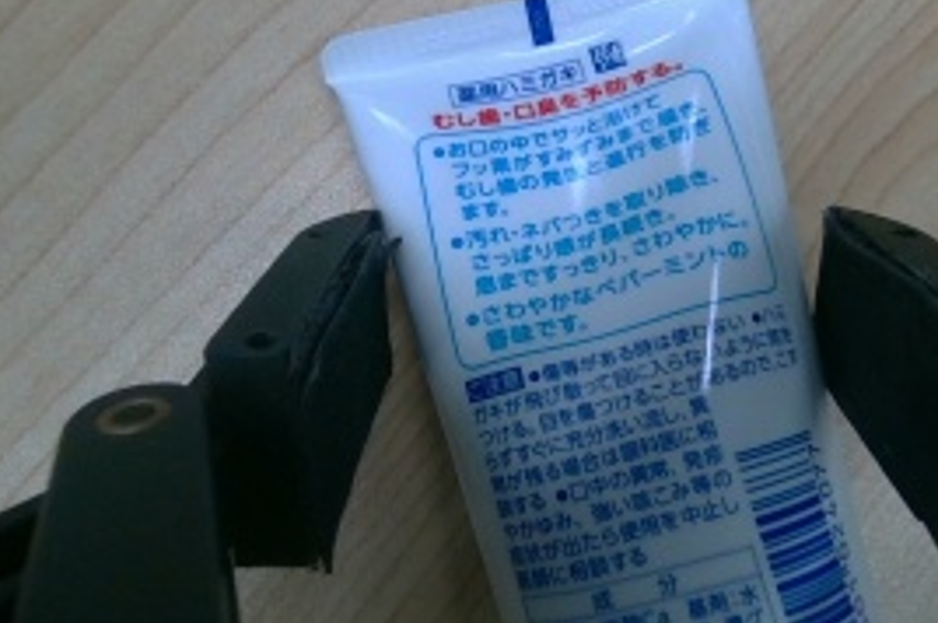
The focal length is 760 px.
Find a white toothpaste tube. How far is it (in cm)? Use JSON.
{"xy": [561, 120], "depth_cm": 10.3}
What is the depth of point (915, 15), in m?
0.117
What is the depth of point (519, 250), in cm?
9.9
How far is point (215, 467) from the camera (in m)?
0.061
